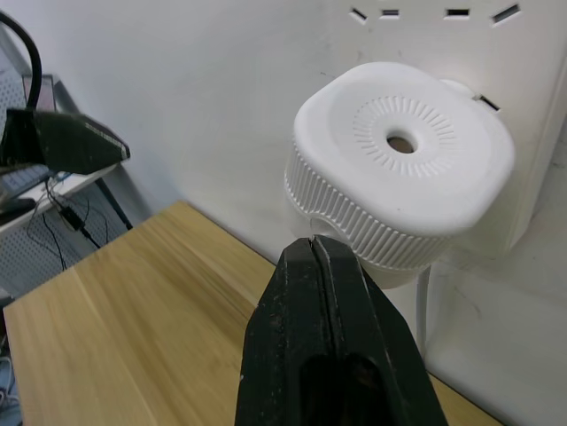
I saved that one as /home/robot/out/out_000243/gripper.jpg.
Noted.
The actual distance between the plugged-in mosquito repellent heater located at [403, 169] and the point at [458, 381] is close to 26.8 cm.
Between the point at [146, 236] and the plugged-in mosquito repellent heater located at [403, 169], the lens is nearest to the plugged-in mosquito repellent heater located at [403, 169].
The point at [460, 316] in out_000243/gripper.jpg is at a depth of 25.9 cm.
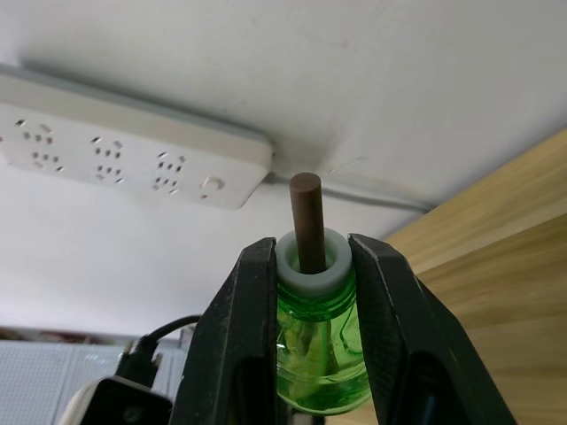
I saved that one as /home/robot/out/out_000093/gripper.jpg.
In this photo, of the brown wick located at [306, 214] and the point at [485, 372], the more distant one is the brown wick located at [306, 214].
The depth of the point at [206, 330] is 6.5 cm.
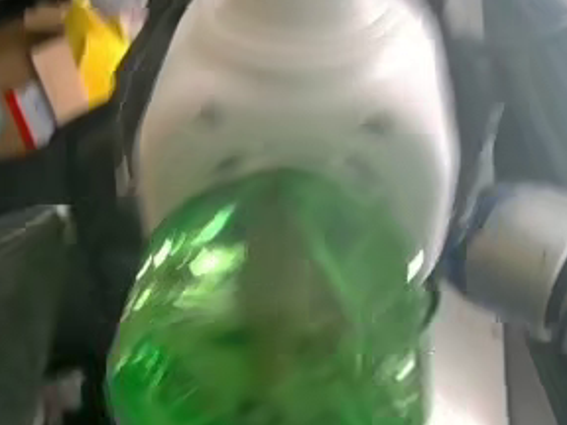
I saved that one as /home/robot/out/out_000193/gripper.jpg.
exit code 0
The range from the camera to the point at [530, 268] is 32.9 cm.
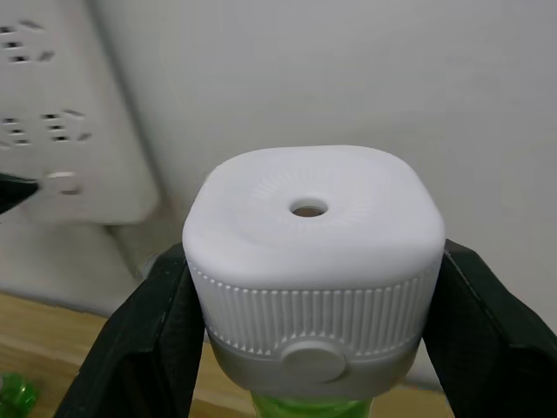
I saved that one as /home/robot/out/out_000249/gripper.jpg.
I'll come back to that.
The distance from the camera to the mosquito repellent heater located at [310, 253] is 6.1 cm.
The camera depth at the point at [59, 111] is 17.7 cm.
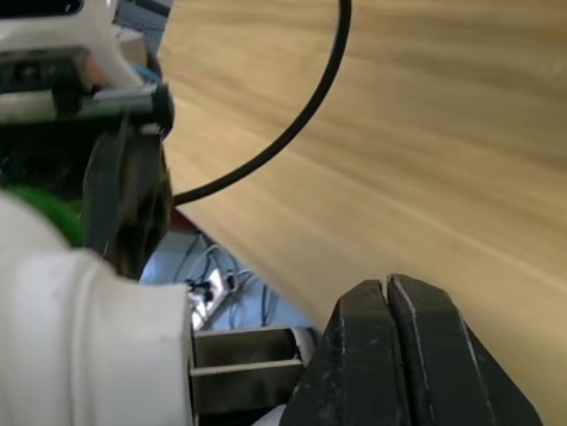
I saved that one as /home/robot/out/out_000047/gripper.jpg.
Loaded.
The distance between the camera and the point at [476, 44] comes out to 30.7 cm.
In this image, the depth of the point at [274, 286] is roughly 39.8 cm.
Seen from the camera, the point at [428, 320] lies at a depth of 7.3 cm.
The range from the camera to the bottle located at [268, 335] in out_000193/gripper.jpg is 9.4 cm.
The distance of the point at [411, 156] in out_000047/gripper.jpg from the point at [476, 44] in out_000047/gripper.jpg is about 7.3 cm.
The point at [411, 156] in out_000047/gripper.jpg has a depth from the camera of 32.5 cm.
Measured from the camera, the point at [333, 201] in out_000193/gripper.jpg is 10.3 cm away.
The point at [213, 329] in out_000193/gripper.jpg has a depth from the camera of 9.5 cm.
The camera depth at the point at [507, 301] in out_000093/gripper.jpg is 23.5 cm.
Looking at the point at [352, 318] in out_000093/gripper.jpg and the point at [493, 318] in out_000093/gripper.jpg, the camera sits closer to the point at [352, 318] in out_000093/gripper.jpg.
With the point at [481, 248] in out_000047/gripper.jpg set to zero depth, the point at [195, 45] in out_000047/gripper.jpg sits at 31.5 cm.
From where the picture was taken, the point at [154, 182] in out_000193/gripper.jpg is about 11.7 cm away.
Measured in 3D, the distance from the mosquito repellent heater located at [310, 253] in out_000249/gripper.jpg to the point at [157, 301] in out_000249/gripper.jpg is 3.1 cm.
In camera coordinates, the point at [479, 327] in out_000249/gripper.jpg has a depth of 6.2 cm.
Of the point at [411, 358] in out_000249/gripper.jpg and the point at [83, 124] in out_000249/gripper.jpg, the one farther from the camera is the point at [83, 124] in out_000249/gripper.jpg.
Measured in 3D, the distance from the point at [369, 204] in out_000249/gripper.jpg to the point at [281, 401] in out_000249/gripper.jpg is 4.9 cm.
